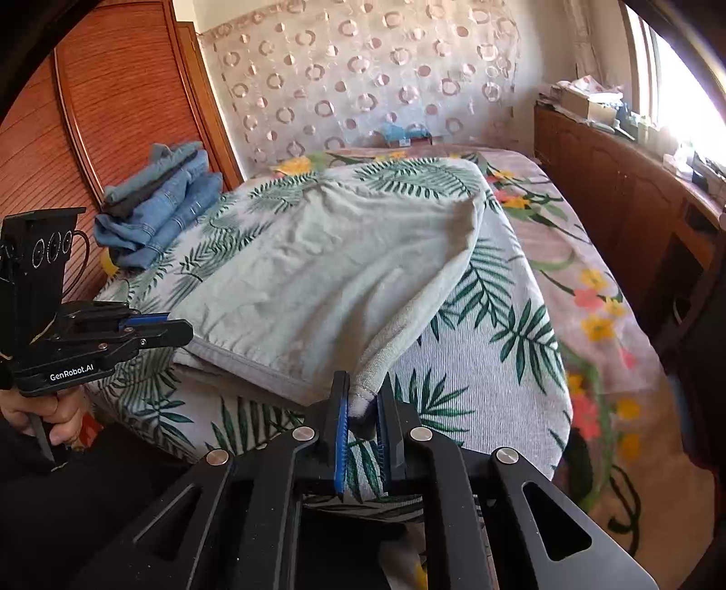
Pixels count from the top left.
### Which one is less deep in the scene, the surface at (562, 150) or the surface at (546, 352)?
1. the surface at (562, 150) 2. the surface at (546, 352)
2

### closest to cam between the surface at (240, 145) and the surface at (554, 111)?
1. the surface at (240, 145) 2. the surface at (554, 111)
2

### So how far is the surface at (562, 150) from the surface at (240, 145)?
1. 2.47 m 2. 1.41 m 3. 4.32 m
1

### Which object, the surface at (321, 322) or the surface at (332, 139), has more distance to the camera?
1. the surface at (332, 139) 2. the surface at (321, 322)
1

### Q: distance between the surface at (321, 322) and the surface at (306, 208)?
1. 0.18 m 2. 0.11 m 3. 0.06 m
1

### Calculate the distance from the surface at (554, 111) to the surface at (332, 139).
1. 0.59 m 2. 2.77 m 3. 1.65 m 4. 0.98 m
3

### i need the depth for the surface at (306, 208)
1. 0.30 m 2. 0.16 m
1

